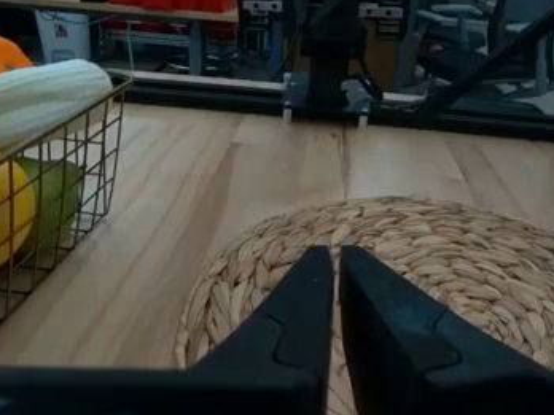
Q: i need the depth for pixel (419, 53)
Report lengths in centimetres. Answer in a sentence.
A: From where the picture was taken, pixel (419, 53) is about 303.4 centimetres away.
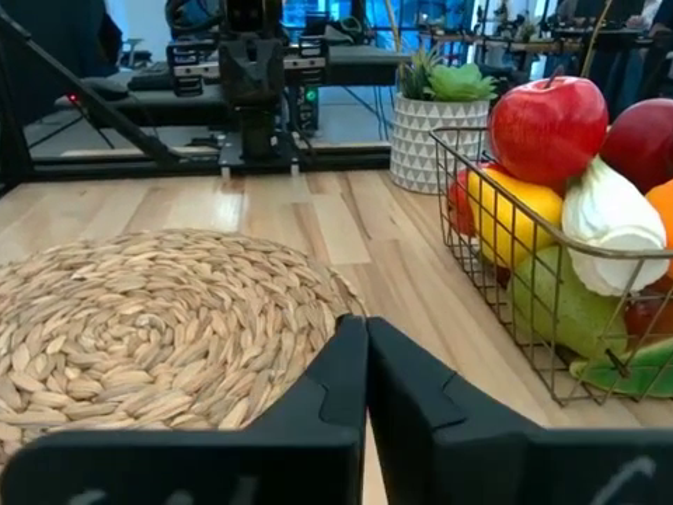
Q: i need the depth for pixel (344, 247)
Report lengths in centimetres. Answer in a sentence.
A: From where the picture was taken, pixel (344, 247) is about 49.2 centimetres away.
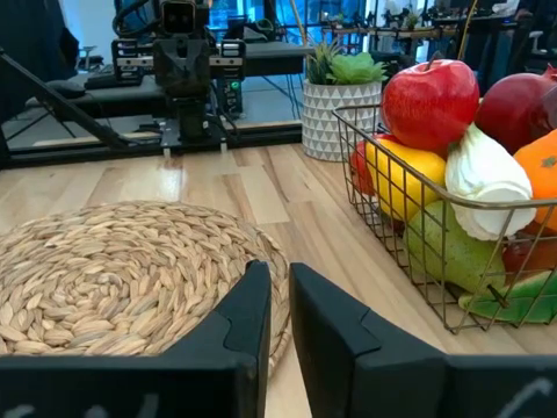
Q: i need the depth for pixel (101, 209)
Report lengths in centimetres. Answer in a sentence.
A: From where the picture was taken, pixel (101, 209) is about 47.5 centimetres away.
